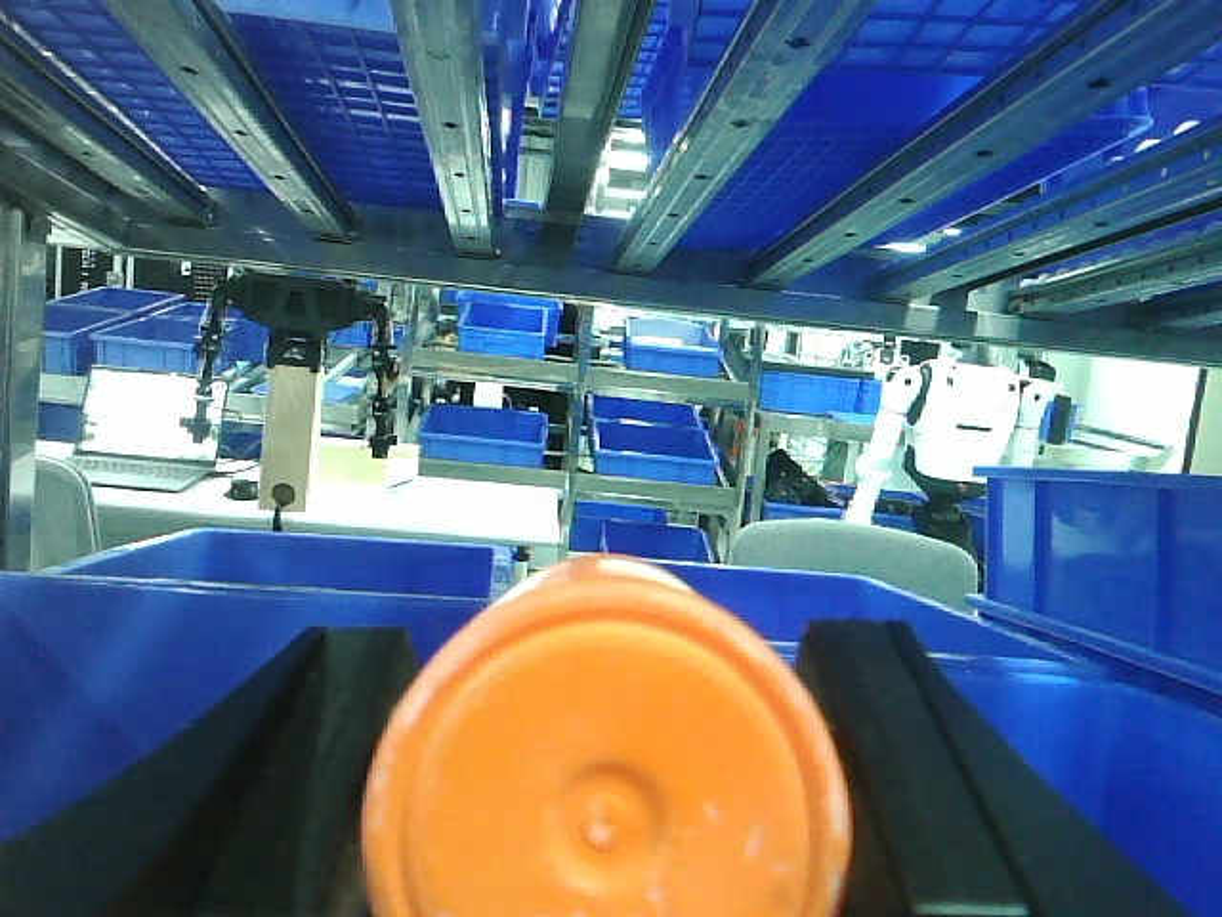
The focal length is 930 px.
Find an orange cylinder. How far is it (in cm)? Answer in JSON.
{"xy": [608, 784], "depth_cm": 8.9}
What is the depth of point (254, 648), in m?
0.600
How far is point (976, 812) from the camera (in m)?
0.083
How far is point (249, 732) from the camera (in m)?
0.094
